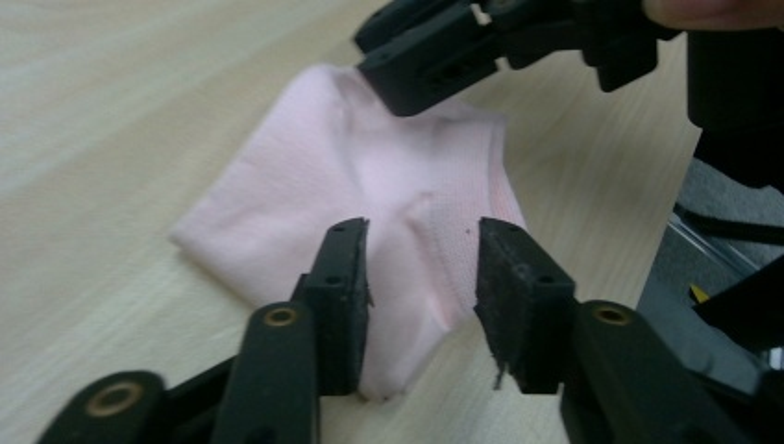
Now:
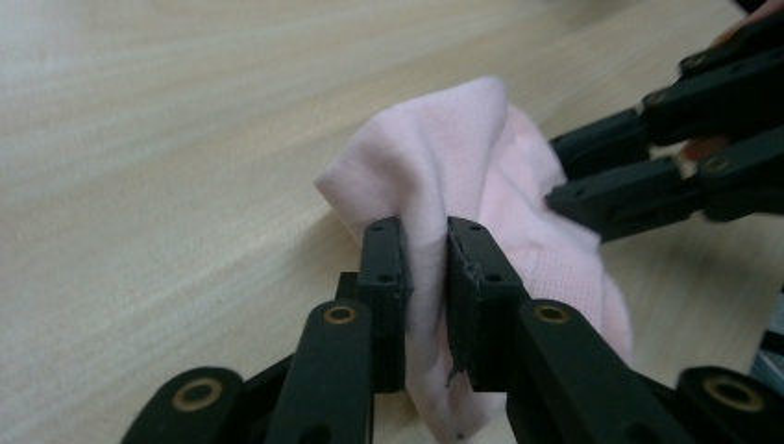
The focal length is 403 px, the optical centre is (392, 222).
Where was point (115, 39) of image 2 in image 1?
out of view
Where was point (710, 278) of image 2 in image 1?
[614, 189]
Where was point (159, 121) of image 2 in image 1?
[38, 141]
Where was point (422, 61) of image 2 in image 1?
[306, 33]
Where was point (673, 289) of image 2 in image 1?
[578, 205]
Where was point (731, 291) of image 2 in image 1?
[634, 197]
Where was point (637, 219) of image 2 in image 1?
moved
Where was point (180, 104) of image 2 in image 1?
[57, 121]
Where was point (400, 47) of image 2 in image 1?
[281, 22]
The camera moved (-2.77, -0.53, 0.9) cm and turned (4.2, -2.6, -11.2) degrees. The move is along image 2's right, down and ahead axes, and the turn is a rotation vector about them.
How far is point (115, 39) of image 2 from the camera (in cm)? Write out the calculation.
Match in image 1: out of view, so can't triangulate
Depth ≈ 13.2 cm
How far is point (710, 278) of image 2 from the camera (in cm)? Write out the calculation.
Match in image 1: (614, 189)
Lens distortion: small
Without the rotation = (614, 189) rotated by (-4.2, 2.6, 11.2) degrees = (638, 265)
Parallax in x = 638 - 710 = -72 px
Pixels from centre = 638 - 392 = 246 px
Depth = (focal length · move right - pixels from centre · move ahead) / parallax = (403 · (-2.77) - 246 · 0.9) / (-72) = (-1116.31 - 221.4) / (-72) = -1337.71 / (-72) = 18.6 cm
